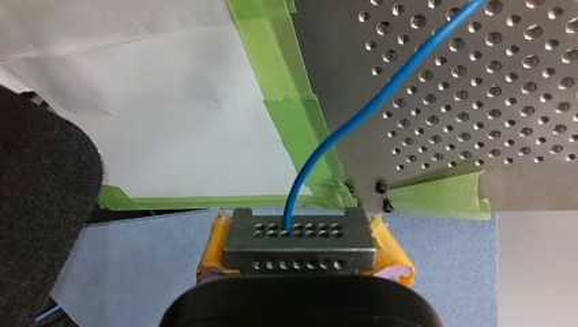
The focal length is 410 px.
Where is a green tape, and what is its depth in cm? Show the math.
Pixel: (446, 198)
Opposite edges: (398, 211), (477, 197)
Span in pixels = √((477 − 398)² + (211 − 197)²) = 80 px
True span ≈ 7.4 cm
Depth = focal length × true span / span in pixels = 410 × 7.4 / 80 = 37.9 cm
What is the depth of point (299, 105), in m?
0.319
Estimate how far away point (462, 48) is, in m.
0.252
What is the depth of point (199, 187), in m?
0.457
